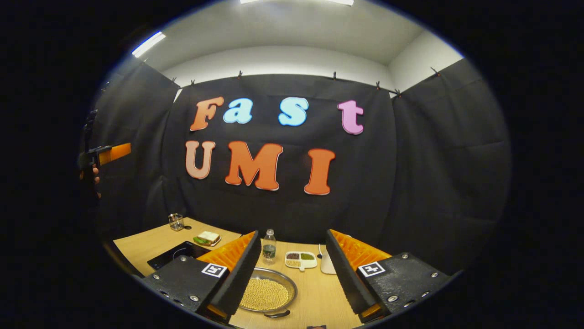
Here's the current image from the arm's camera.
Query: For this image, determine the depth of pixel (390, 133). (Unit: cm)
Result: 76 cm
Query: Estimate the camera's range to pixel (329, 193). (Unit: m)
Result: 0.85 m
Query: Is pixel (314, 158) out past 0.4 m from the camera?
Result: yes
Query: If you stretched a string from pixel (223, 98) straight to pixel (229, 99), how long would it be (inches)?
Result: 2 in
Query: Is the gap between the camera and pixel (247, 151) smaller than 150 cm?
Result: yes
